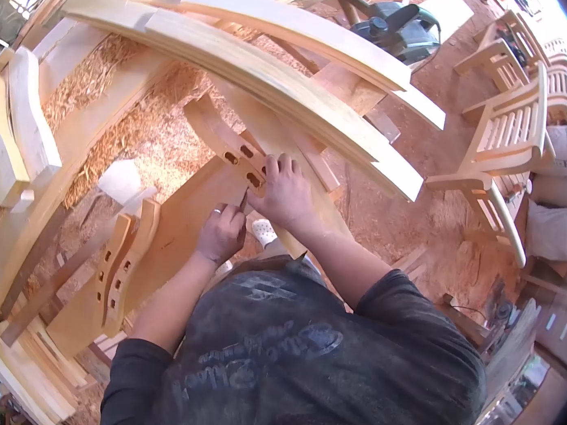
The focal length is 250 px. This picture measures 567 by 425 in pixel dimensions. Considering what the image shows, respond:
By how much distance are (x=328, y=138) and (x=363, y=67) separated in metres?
0.203

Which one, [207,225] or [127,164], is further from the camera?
[127,164]

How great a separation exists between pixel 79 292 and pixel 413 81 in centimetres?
203.7

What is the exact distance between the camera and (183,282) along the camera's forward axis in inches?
16.00

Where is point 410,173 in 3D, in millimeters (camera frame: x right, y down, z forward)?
(315, -91, 551)

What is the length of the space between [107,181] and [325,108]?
3.467 ft

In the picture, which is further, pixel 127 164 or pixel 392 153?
pixel 127 164

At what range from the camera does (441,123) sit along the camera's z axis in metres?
0.587

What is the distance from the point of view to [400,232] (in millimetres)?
1518

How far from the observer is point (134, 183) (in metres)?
1.050

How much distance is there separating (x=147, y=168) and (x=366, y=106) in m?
1.107

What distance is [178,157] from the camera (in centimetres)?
122.0

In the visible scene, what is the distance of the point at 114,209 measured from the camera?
124.0 centimetres

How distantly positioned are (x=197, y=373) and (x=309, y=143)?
0.473 meters

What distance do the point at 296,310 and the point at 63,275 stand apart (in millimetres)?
833

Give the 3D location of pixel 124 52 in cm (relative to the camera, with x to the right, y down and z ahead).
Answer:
(-33.7, -36.5, 38.9)

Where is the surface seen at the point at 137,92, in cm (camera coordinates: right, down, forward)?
(-31.4, -27.0, 43.8)

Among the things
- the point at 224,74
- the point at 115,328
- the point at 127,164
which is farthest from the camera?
the point at 127,164

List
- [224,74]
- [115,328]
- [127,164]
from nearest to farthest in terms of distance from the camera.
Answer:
[224,74]
[115,328]
[127,164]

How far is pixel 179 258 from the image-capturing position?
1.789 feet

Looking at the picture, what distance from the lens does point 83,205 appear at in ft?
4.190

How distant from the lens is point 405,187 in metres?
0.556
